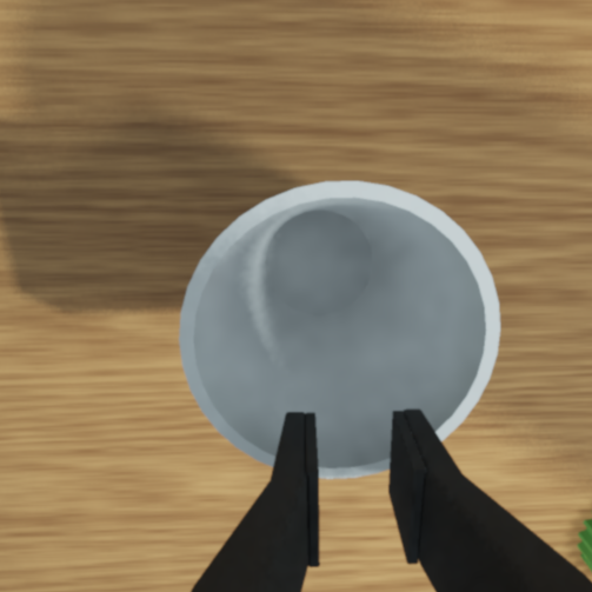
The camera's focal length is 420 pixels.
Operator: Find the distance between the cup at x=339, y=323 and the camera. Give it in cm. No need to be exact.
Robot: 16 centimeters.
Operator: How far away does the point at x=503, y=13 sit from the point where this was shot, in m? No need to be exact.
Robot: 0.14 meters.
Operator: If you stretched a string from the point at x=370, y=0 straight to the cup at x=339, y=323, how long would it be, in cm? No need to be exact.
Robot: 11 centimeters.
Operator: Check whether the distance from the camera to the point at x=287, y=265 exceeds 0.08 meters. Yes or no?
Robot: Yes.
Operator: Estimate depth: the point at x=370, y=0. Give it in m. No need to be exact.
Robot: 0.14 meters.
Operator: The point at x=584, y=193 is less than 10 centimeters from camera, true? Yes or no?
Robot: No.
